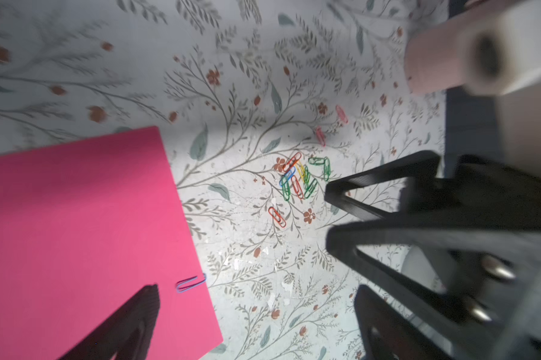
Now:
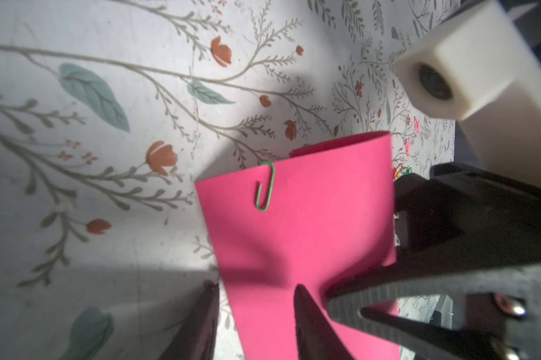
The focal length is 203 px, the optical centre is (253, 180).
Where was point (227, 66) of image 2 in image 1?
[5, 63]
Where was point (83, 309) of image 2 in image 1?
out of view
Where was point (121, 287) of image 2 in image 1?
out of view
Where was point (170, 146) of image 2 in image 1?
out of view
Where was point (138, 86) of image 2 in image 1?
out of view
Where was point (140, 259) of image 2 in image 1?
out of view
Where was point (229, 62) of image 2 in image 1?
[7, 60]
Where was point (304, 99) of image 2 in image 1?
[117, 88]
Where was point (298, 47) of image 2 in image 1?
[106, 43]
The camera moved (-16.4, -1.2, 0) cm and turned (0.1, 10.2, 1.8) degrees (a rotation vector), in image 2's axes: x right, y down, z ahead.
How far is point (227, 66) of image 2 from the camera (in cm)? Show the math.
Same point in image 1: (5, 63)
Lens distortion: small, but non-square pixels can throw off triangulation
Depth by eye ≈ 9.7 cm
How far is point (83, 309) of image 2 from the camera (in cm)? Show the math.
Same point in image 1: out of view, so can't triangulate
Depth by eye ≈ 6.9 cm
